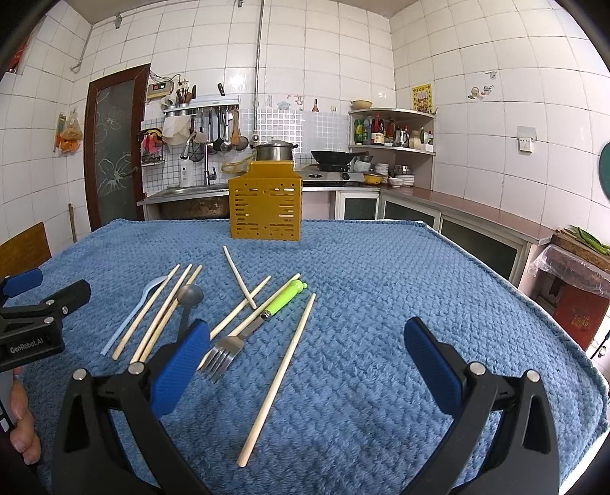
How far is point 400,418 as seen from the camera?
133mm

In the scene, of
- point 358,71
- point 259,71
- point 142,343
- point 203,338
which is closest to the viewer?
point 203,338

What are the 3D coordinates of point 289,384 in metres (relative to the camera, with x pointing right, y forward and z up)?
(-0.013, 0.170, -0.110)

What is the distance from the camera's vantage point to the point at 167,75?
1233 millimetres

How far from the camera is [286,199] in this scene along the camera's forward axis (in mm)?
465

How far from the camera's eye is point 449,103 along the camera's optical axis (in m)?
1.295

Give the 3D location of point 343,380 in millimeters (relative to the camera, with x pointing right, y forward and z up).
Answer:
(32, 174, -110)

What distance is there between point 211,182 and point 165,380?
174.3 cm

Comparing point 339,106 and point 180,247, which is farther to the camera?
point 339,106

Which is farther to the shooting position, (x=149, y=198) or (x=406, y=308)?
(x=149, y=198)

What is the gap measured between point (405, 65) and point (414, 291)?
7.840 feet

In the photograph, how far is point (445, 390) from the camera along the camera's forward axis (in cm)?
6.1

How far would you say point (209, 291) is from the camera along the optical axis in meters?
0.298

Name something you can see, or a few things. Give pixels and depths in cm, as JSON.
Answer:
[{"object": "fork", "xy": [244, 335], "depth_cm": 22.0}]

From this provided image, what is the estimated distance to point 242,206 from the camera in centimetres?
47.2

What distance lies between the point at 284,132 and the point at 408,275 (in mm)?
1718

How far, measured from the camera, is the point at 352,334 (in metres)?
0.229

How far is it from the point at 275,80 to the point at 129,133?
127.8 cm
